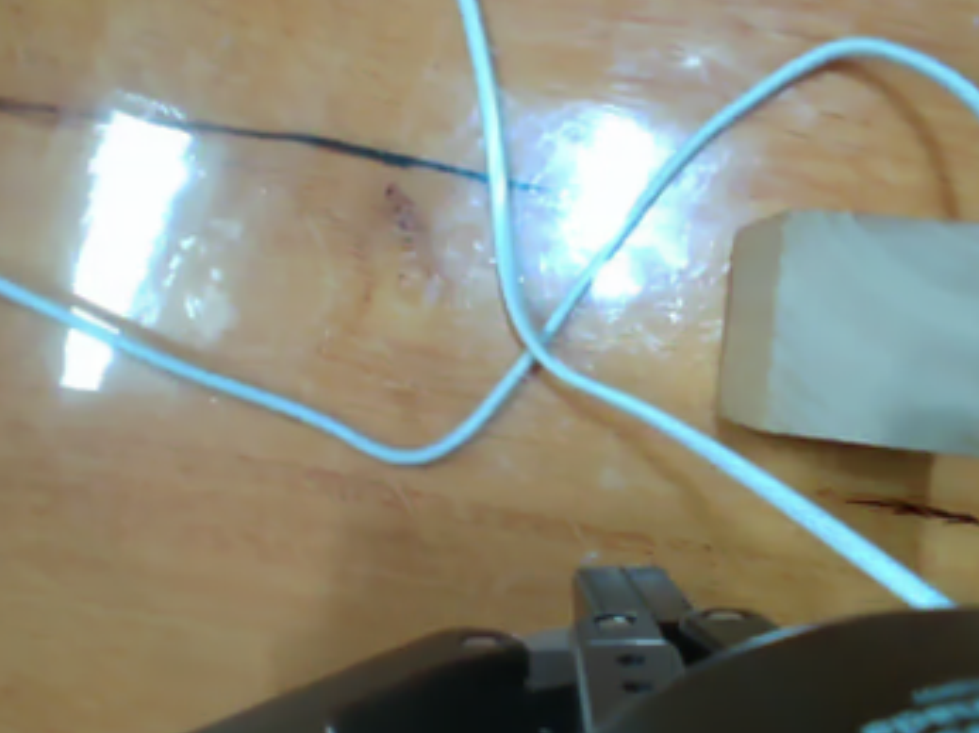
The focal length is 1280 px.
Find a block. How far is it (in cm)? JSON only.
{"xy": [875, 298], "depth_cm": 26.8}
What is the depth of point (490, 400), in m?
0.321
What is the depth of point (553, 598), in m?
0.320
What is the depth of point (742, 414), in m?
0.288
